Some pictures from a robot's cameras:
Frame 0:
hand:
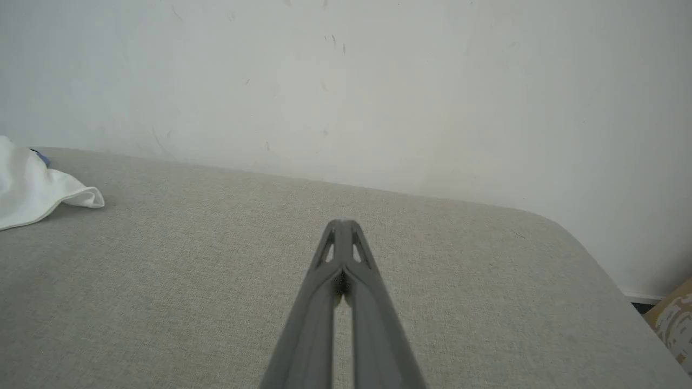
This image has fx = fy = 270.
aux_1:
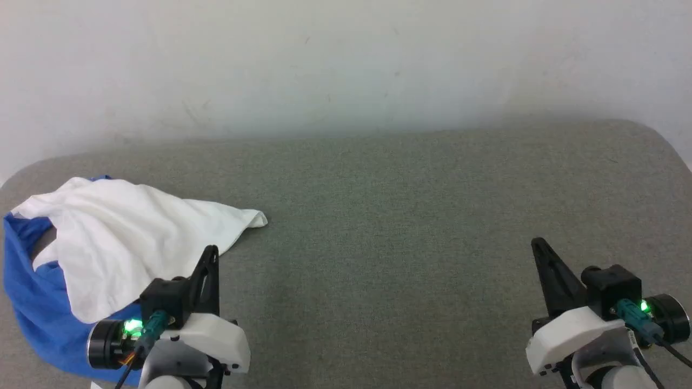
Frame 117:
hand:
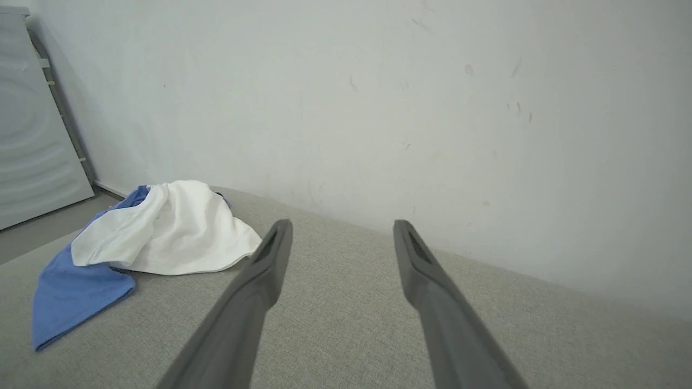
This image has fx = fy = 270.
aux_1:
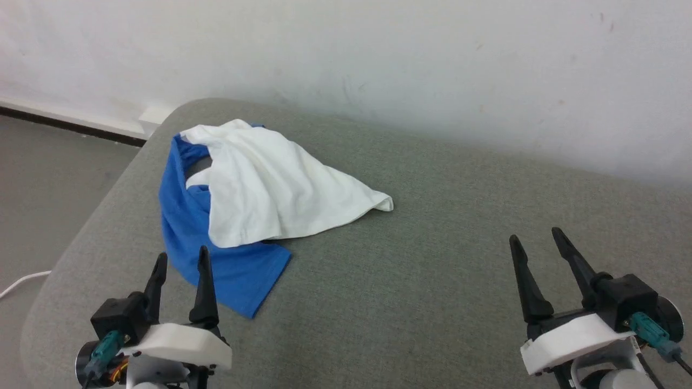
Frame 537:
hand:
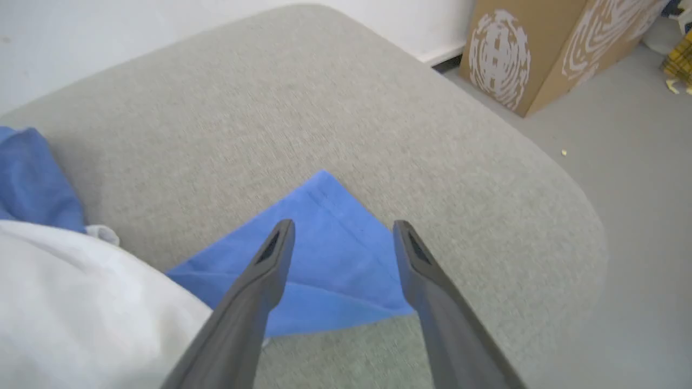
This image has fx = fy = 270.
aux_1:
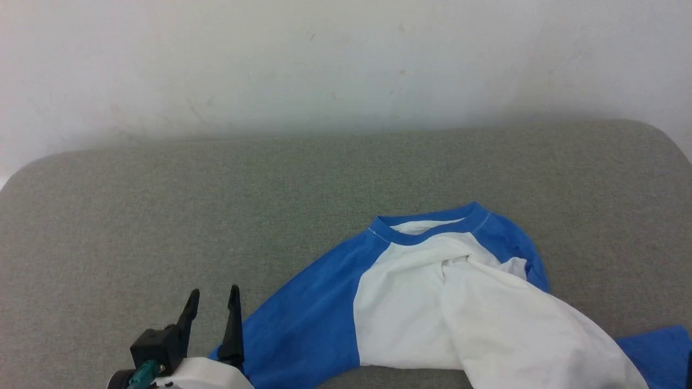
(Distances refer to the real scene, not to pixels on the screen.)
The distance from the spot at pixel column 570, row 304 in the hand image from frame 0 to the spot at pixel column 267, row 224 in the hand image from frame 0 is 35.7 cm.
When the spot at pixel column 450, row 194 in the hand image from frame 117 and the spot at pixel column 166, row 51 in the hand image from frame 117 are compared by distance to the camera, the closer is the spot at pixel column 450, row 194 in the hand image from frame 117.
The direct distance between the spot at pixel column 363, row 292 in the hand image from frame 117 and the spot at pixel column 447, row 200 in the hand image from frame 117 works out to 28.2 cm.
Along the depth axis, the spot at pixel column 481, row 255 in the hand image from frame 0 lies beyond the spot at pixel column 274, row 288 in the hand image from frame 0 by 7.3 cm.
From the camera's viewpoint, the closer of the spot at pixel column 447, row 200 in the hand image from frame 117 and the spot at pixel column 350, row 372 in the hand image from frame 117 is the spot at pixel column 350, row 372 in the hand image from frame 117.
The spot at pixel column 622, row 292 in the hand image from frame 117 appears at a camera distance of 40.8 cm.
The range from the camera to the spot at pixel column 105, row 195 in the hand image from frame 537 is 19.3 cm.
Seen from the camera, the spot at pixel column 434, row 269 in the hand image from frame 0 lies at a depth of 29.8 cm.
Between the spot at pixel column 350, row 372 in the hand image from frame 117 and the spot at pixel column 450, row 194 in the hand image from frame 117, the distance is 37.0 cm.
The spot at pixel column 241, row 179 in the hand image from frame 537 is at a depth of 19.2 cm.
